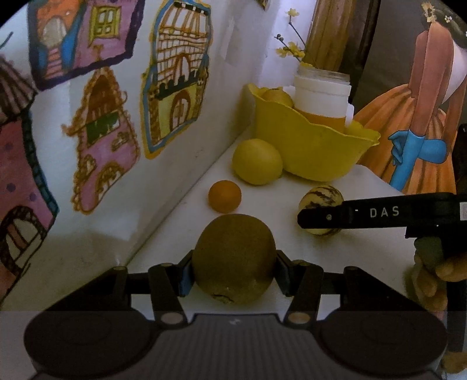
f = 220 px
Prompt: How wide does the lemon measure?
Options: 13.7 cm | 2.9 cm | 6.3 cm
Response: 6.3 cm

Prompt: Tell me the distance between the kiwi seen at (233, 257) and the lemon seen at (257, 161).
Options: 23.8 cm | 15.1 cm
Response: 15.1 cm

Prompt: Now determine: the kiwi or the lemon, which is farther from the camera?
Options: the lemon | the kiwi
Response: the lemon

